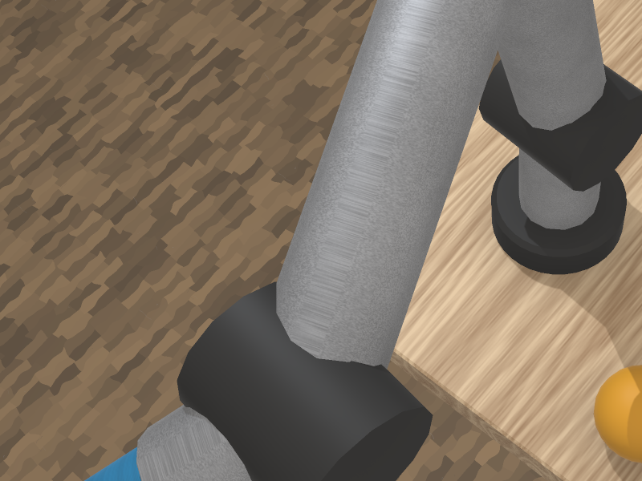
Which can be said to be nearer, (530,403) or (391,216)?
(391,216)

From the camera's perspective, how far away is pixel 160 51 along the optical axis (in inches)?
81.58

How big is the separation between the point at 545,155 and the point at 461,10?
0.832ft

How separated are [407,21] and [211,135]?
1530 mm

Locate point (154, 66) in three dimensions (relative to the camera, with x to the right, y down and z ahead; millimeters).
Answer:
(-319, -333, 2055)

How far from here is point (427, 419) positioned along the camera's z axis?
0.45 meters

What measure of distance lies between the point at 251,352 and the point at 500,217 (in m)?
0.40

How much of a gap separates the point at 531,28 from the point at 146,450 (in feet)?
0.95

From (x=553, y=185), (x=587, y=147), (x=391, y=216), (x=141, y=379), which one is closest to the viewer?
(x=391, y=216)

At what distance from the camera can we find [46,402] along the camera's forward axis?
5.689ft

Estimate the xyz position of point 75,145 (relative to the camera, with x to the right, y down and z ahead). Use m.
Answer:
(-0.457, -0.177, 1.989)

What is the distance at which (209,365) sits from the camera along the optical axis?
440 mm

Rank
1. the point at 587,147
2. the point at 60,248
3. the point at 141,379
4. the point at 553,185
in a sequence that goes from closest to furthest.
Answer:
1. the point at 587,147
2. the point at 553,185
3. the point at 141,379
4. the point at 60,248

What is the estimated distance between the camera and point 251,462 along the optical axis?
430 millimetres

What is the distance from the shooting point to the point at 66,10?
2.17 metres

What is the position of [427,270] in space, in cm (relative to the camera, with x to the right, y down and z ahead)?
(8.1, 2.3, 81.5)

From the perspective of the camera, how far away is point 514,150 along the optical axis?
0.86 m

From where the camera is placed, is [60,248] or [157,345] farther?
[60,248]

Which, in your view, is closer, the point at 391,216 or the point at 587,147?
the point at 391,216

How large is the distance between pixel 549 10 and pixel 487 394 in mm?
312

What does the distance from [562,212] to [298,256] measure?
1.180 feet

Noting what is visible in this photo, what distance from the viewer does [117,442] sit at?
168.1 centimetres

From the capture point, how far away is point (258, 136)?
193.4 cm
